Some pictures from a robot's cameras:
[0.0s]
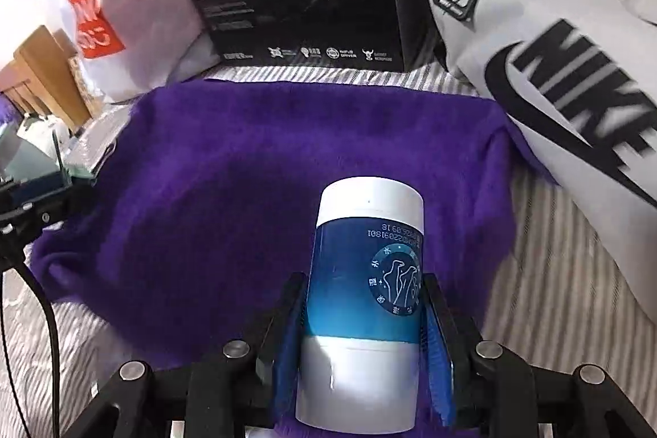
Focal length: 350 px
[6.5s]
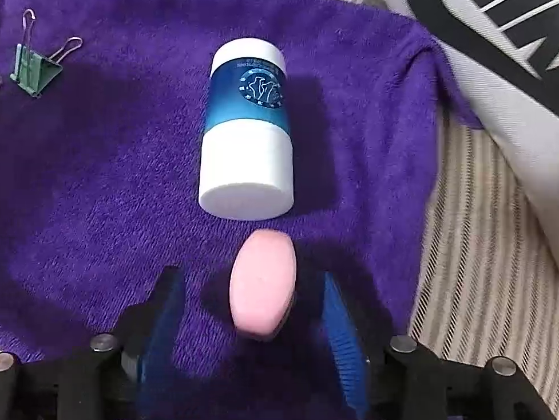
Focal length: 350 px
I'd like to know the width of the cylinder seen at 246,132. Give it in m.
0.034 m
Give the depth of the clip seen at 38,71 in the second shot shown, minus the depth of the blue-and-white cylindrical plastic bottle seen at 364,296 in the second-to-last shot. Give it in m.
0.087 m
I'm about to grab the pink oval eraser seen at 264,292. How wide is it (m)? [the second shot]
0.020 m
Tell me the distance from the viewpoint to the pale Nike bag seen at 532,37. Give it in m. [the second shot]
0.098 m
